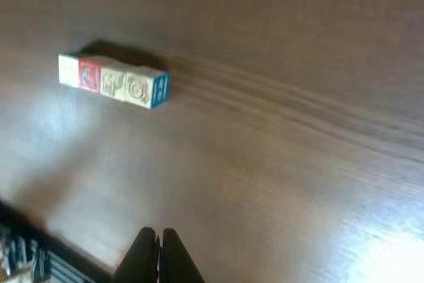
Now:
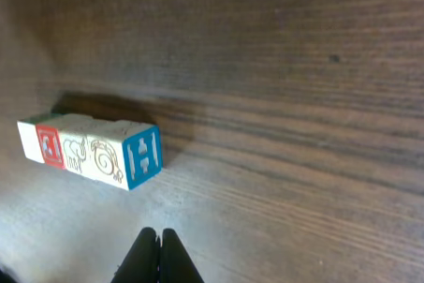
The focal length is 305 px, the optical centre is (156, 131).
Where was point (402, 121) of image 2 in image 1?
[296, 88]
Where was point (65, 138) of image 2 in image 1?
[107, 71]
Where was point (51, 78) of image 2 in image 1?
[85, 26]
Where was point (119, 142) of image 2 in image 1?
[150, 79]
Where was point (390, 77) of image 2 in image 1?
[295, 67]
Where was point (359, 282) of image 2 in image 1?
[264, 163]
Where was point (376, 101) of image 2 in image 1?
[288, 77]
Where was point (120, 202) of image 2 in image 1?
[126, 121]
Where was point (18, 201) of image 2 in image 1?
[16, 118]
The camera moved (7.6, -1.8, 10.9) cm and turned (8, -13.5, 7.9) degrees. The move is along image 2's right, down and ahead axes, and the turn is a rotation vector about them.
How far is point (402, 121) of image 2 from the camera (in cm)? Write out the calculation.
In image 1: (296, 88)
Lens distortion: small
With the camera's turn undone = (296, 88) rotated by (-8, 13.5, -7.9) degrees = (386, 101)
Parallax in y = 101 - 121 = -20 px
Pixels from centre = 101 - 131 = -30 px
Depth = (focal length × move down - pixels from centre × move ahead) / parallax = (305 × (-1.8) - (-30) × 10.9) / (-20) = (-549 - (-327)) / (-20) = -222 / (-20) = 11.1 cm
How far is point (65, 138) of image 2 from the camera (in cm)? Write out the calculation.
In image 1: (107, 71)
Lens distortion: small
With the camera's turn undone = (107, 71) rotated by (-8, 13.5, -7.9) degrees = (175, 117)
Parallax in x = 175 - 65 = 110 px
Pixels from centre = 175 - 156 = 19 px
Depth = (focal length × move right - pixels from centre × move ahead) / parallax = (305 × 7.6 - 19 × 10.9) / 110 = (2318 - 207.1) / 110 = 2110.9 / 110 = 19.2 cm
